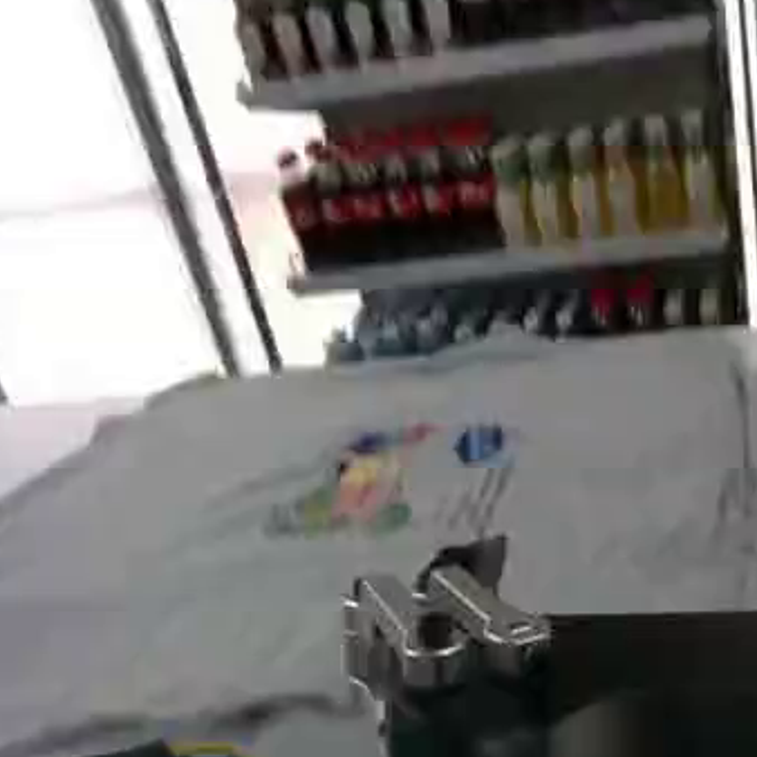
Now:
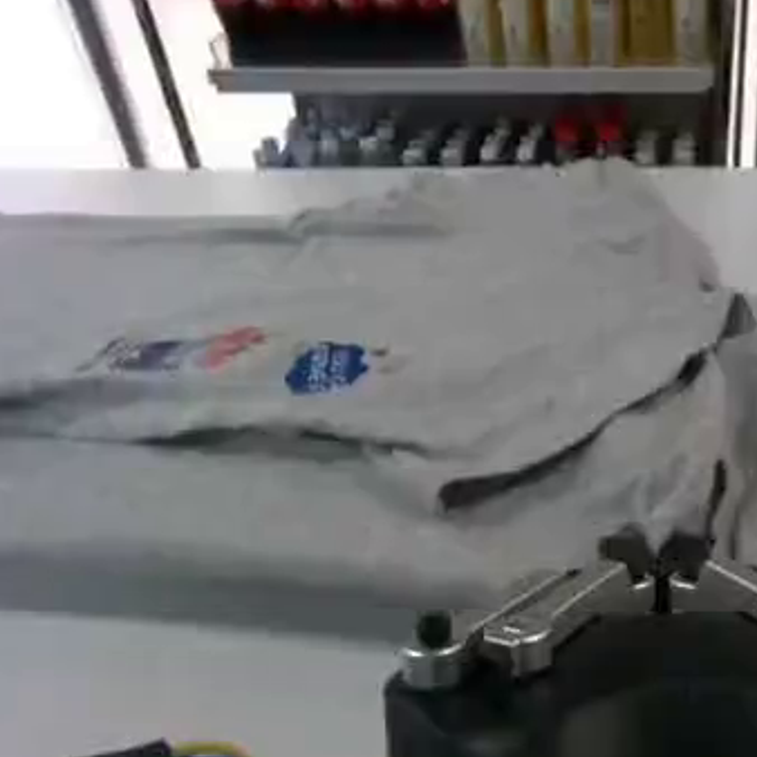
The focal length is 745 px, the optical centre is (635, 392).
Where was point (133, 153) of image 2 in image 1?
[225, 354]
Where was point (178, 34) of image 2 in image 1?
[261, 254]
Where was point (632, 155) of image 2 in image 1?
[662, 310]
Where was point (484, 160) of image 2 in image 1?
[528, 328]
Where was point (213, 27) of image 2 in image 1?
[292, 244]
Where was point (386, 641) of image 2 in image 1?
hidden
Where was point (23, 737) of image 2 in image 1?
out of view
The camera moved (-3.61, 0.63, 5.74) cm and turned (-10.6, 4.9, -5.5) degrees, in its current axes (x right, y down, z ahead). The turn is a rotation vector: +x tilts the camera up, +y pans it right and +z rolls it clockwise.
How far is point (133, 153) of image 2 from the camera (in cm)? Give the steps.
Same point in image 1: (225, 354)
Lens distortion: too large to triangulate
Estimated depth ≈ 201.8 cm
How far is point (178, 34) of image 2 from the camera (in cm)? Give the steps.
Same point in image 1: (261, 254)
Lens distortion: too large to triangulate
Estimated depth ≈ 185.5 cm
